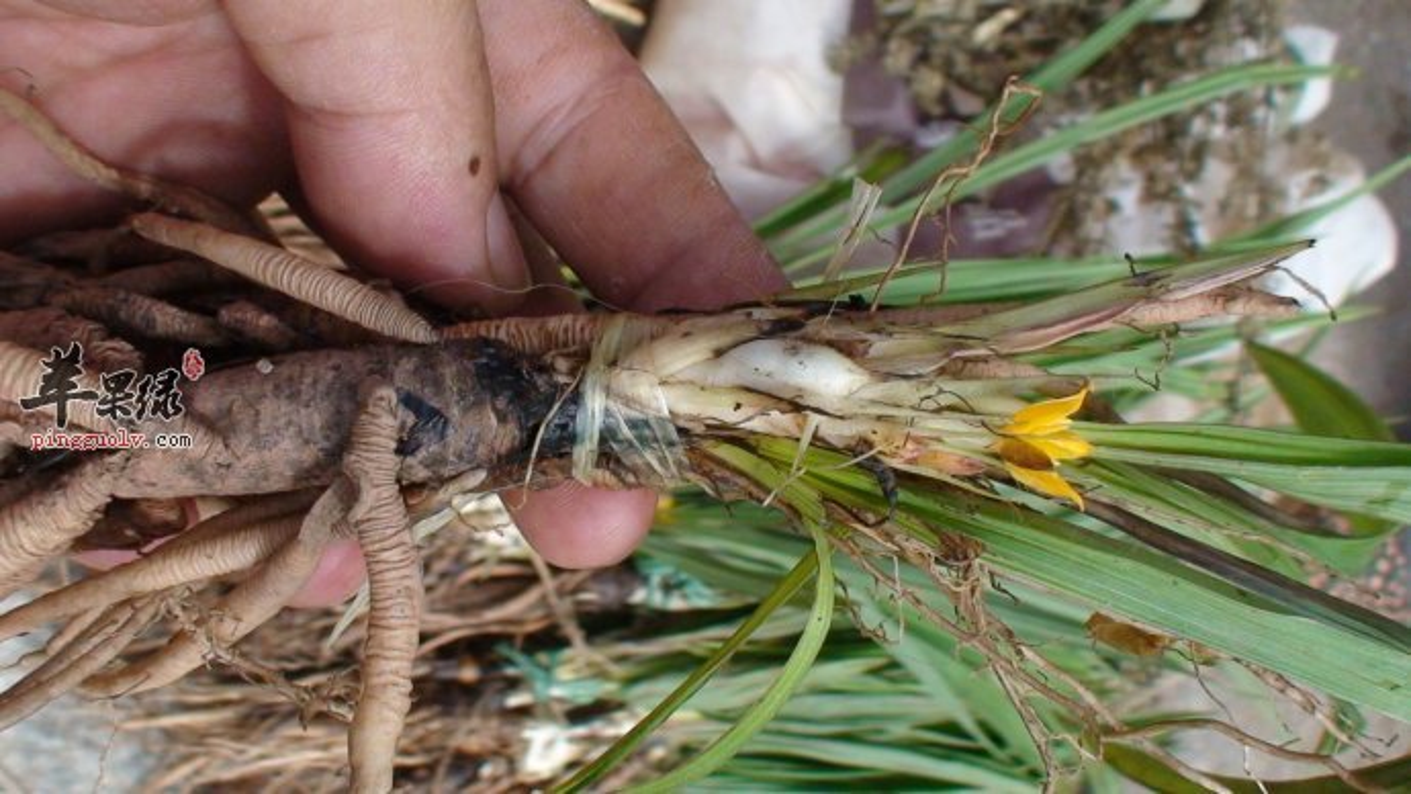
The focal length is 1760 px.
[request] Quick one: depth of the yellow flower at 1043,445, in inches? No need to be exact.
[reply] It's about 6in away.
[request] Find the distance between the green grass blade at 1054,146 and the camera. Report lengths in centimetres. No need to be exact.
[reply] Looks like 22cm.
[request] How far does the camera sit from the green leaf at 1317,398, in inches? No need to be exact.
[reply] Estimated at 8in.
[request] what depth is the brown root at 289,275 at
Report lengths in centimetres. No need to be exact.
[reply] Approximately 18cm.
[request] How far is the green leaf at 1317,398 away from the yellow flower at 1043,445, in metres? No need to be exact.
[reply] Just about 0.05m.
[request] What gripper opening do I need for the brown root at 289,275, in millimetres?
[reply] Roughly 4mm.
